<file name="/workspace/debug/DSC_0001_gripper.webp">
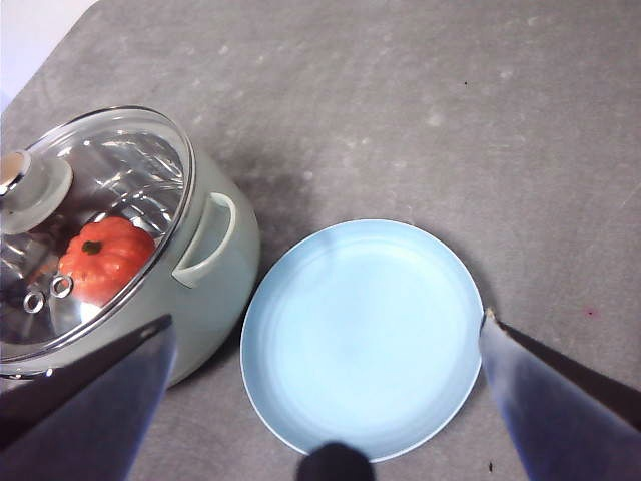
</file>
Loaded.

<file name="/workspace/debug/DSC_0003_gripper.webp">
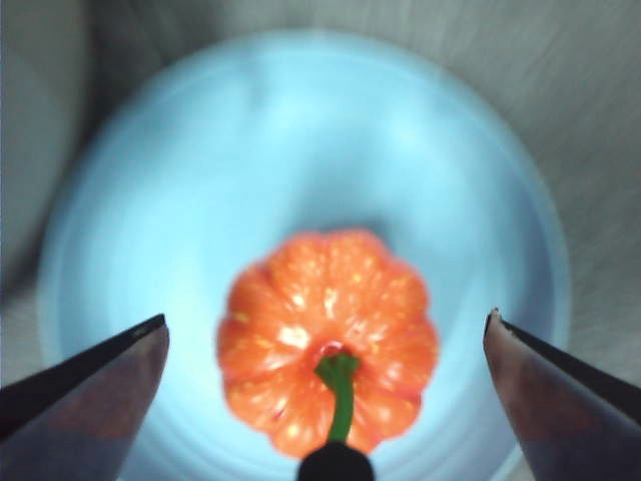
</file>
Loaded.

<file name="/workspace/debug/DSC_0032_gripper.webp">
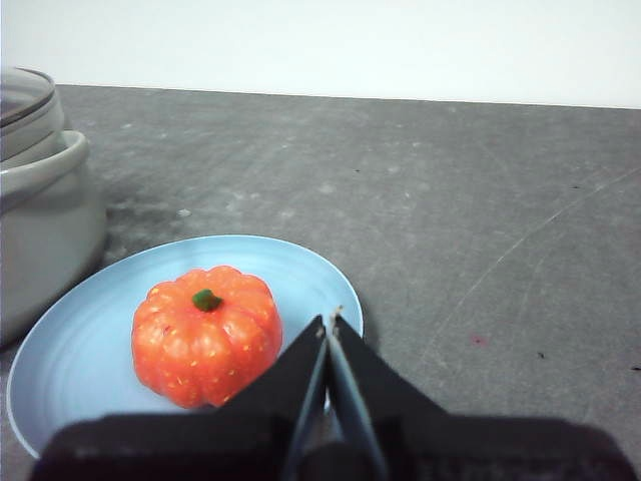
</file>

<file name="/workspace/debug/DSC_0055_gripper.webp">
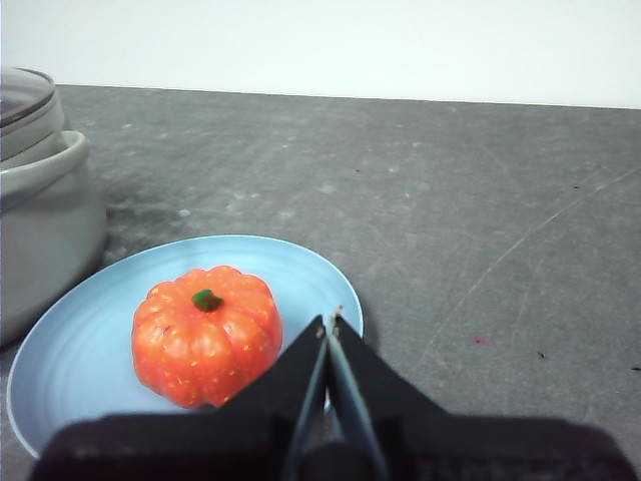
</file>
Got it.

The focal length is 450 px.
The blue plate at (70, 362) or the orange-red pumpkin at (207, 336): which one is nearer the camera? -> The orange-red pumpkin
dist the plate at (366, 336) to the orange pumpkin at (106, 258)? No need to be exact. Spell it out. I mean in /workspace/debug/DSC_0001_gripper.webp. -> Twenty-two centimetres
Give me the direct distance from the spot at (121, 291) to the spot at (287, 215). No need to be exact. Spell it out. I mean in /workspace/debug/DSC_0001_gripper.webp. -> Twenty centimetres
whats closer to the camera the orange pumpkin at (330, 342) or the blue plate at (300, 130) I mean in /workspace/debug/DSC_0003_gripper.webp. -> The orange pumpkin
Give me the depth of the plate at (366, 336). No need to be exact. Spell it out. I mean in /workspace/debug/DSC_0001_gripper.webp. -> Thirty-eight centimetres
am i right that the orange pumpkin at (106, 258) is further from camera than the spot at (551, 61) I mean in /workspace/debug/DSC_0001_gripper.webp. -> No
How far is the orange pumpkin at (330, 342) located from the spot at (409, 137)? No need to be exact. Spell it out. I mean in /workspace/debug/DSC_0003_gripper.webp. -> Ten centimetres
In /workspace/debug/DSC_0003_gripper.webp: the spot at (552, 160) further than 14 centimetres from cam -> Yes
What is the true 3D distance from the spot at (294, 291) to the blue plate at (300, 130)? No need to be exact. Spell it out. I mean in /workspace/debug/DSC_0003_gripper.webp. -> Nine centimetres
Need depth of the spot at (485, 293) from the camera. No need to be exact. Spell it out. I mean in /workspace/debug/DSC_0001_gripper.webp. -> Thirty-seven centimetres
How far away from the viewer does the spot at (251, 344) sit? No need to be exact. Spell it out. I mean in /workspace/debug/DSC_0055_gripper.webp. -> Twenty-three centimetres
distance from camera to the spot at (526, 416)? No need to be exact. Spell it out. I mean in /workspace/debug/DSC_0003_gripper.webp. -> Eleven centimetres
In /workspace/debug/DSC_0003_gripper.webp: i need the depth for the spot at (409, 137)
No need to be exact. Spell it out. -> Nineteen centimetres
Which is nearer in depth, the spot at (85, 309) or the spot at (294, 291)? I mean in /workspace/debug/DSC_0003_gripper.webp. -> The spot at (294, 291)
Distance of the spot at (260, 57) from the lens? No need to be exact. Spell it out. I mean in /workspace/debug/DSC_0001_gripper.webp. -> Sixty-three centimetres
